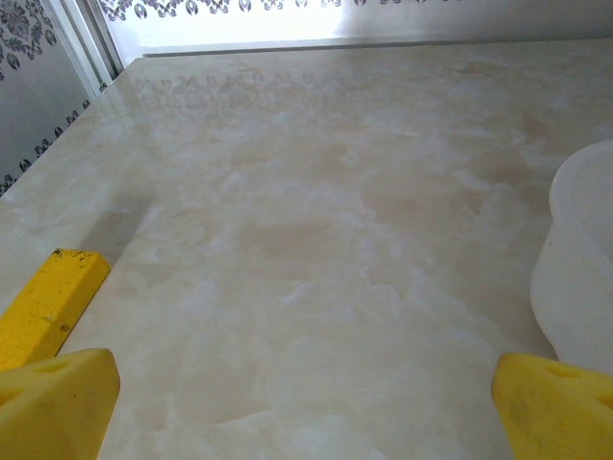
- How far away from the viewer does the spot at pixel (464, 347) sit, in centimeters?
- around 16.5 cm
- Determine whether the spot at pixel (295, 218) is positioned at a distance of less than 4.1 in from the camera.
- no
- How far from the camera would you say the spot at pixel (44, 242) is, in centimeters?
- around 23.3 cm
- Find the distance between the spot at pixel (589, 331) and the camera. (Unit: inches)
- around 5.2 in
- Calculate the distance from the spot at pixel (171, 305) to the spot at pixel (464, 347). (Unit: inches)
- around 5.6 in
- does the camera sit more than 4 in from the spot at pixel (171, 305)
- yes
